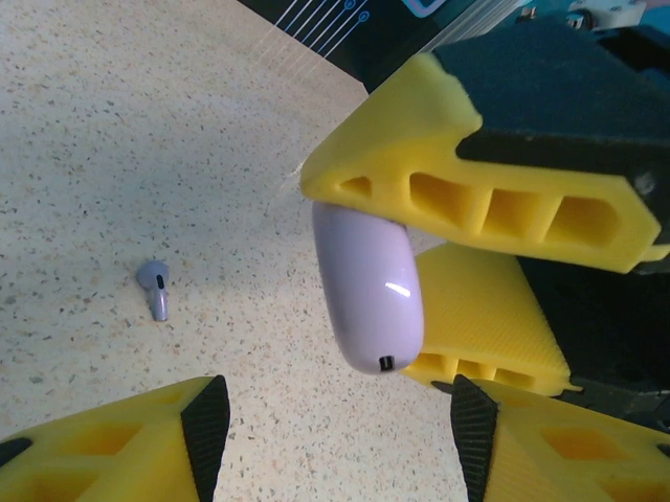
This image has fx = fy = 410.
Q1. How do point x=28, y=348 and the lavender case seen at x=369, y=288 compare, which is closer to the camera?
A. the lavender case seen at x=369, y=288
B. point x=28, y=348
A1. A

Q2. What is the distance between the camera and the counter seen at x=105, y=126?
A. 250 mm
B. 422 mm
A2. A

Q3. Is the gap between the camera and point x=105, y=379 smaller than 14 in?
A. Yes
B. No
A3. A

